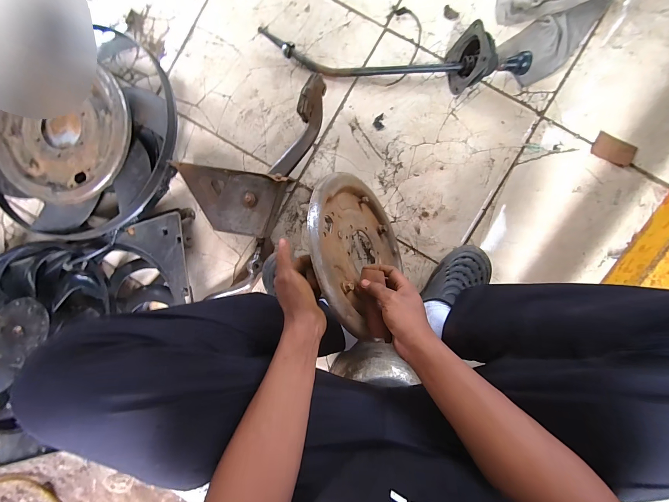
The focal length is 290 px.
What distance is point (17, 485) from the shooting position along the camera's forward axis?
69.8 centimetres

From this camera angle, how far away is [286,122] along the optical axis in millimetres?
658

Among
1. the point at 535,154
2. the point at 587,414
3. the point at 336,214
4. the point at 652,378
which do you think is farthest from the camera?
the point at 535,154

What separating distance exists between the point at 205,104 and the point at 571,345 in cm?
80.4

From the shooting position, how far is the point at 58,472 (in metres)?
0.69

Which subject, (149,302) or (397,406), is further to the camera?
(149,302)

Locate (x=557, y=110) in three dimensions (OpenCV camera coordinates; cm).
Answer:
(48.2, -30.4, 62.1)

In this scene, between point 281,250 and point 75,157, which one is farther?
point 75,157

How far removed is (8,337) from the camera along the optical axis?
1.862 ft

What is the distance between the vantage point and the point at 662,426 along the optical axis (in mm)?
281

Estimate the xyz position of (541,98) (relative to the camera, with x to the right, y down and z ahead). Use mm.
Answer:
(448, -329, 621)

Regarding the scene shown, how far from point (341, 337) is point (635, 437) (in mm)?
401

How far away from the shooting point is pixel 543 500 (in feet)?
0.90

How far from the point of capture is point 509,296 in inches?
18.34

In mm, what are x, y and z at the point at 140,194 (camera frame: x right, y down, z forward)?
(-390, -113, 578)

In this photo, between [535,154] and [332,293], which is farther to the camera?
[535,154]

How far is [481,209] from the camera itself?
2.127 feet

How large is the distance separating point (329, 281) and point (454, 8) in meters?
0.66

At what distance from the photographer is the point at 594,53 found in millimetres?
605

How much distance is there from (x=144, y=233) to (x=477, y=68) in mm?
773

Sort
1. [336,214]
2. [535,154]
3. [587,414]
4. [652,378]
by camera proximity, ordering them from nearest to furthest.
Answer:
[652,378] < [587,414] < [336,214] < [535,154]

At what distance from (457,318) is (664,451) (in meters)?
0.27

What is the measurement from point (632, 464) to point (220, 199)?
0.71m
